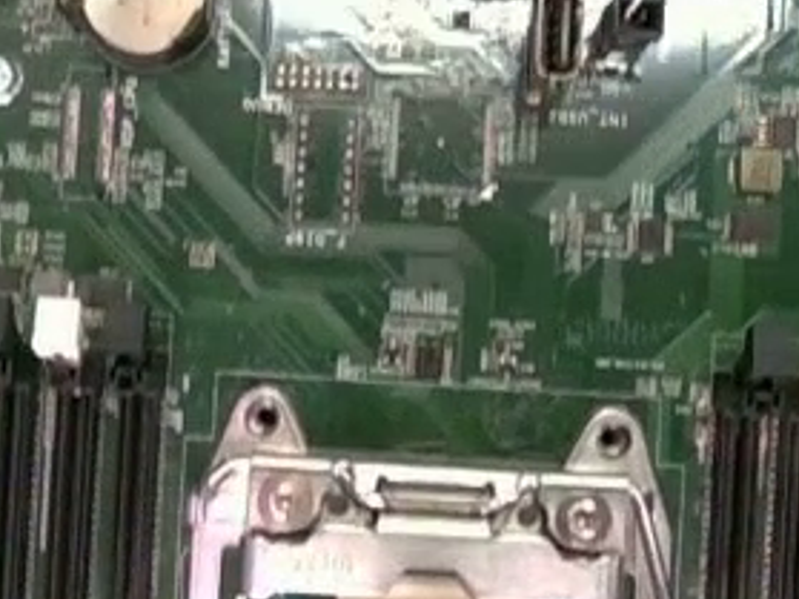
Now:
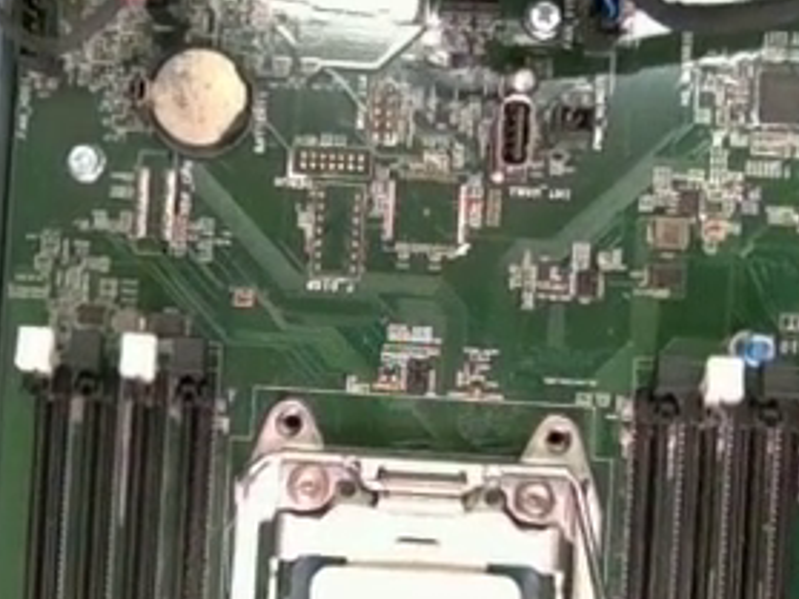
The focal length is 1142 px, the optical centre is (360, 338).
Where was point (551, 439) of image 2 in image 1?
[604, 440]
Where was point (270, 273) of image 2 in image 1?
[238, 223]
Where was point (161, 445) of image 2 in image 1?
[93, 447]
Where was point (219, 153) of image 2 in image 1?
[170, 67]
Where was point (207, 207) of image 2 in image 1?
[155, 138]
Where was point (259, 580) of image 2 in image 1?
out of view
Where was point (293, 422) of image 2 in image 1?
[267, 418]
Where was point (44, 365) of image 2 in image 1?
out of view
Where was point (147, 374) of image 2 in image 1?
[71, 352]
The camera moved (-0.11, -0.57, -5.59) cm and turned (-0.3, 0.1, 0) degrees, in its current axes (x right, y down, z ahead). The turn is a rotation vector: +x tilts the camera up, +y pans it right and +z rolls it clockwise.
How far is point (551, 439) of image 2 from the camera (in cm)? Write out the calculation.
Match in image 1: (604, 440)
Lens distortion: small
Corrected for the turn = (604, 440) rotated by (0.3, -0.1, 0) degrees = (602, 434)
Disparity in x = 602 − 551 = 51 px
Pixels from centre = 602 − 360 = 242 px
Depth = (focal length × move right − pixels from centre × move ahead) ÷ disparity = (1142 × (-0.11) − 242 × (-5.59)) ÷ 51 = (-125.62 − (-1352.78)) ÷ 51 = 1227.16 ÷ 51 = 24.1 cm
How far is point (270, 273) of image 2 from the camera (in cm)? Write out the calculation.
Match in image 1: (238, 223)
Lens distortion: small
Corrected for the turn = (238, 223) rotated by (0.3, -0.1, 0) degrees = (236, 217)
Disparity in y = 217 − 273 = -56 px
Pixels from centre = 217 − 338 = -121 px
Depth = (focal length × move down − pixels from centre × move ahead) ÷ disparity = (1142 × (-0.57) − (-121) × (-5.59)) ÷ (-56) = (-650.94 − 676.39) ÷ (-56) = -1327.33 ÷ (-56) = 23.7 cm
